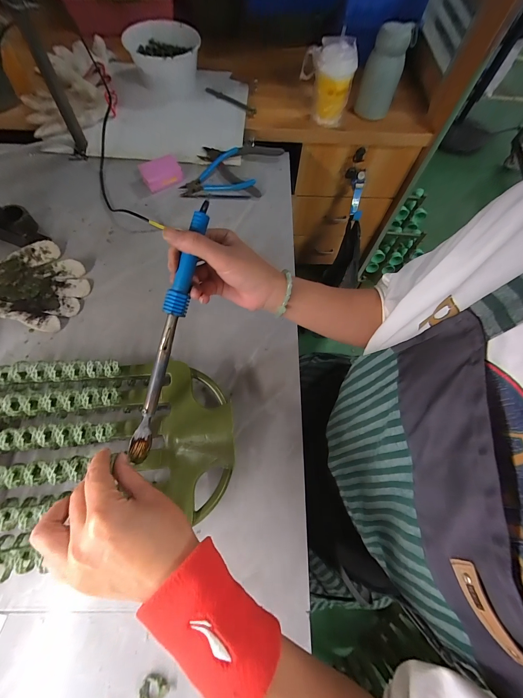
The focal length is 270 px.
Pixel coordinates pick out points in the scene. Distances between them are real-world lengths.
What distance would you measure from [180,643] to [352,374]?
29.4 cm

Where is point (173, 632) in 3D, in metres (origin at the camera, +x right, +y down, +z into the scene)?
(-0.060, 0.195, 0.189)

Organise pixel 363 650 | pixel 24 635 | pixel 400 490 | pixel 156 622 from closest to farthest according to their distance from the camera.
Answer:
1. pixel 156 622
2. pixel 400 490
3. pixel 24 635
4. pixel 363 650

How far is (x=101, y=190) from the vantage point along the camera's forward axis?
1.840 feet

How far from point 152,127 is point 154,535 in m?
0.837

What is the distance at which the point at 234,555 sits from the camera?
1.106ft

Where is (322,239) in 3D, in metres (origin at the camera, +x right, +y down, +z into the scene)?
(0.214, -0.385, 0.964)

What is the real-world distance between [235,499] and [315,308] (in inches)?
10.67

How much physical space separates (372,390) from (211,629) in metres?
0.250

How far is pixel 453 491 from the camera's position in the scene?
7.77 inches

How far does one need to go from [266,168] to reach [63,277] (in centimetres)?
46.7

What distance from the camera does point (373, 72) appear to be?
0.562 metres

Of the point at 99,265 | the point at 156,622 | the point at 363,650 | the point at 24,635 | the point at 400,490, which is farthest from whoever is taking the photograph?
the point at 363,650

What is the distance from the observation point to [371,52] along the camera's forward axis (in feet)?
1.769

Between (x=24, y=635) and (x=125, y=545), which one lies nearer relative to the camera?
(x=125, y=545)

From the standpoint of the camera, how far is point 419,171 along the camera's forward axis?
705 millimetres

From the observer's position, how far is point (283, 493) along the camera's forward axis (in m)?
0.370

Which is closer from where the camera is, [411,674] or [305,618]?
[411,674]

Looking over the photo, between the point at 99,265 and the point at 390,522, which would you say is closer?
the point at 390,522

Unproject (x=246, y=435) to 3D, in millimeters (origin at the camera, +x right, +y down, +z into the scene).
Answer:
(-21, 121, 382)

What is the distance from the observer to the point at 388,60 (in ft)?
1.813

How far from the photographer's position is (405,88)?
0.609m

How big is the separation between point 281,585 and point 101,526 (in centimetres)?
24.5
